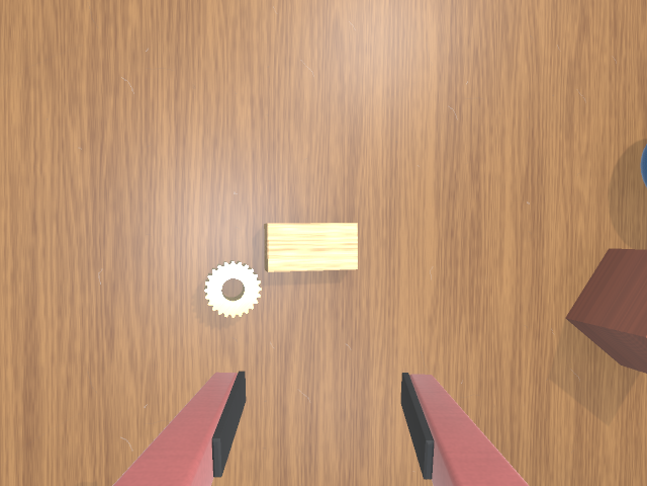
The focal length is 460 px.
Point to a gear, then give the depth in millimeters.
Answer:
(239, 300), 236 millimeters

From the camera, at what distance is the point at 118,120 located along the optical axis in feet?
0.768

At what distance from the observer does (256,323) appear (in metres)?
0.253

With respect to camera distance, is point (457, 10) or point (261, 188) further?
point (457, 10)

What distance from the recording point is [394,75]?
0.270 m

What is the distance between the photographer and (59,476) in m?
0.231

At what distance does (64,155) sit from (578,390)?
34.2cm

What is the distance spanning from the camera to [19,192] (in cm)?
22.4

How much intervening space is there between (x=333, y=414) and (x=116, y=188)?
0.172 m

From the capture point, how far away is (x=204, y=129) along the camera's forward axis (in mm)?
244

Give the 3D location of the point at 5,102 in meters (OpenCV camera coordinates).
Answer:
(-0.154, -0.068, 0.222)

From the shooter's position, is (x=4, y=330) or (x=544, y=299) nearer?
(x=4, y=330)

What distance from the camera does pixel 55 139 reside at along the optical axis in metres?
0.227

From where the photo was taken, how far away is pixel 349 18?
0.862 feet

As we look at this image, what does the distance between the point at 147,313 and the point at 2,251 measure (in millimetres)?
74

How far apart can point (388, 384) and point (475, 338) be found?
0.207ft

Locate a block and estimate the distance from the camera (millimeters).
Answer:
[310, 246], 244 millimeters

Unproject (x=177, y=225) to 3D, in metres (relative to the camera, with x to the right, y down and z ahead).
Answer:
(-0.077, -0.009, 0.242)

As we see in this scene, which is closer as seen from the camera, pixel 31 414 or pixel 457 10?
pixel 31 414
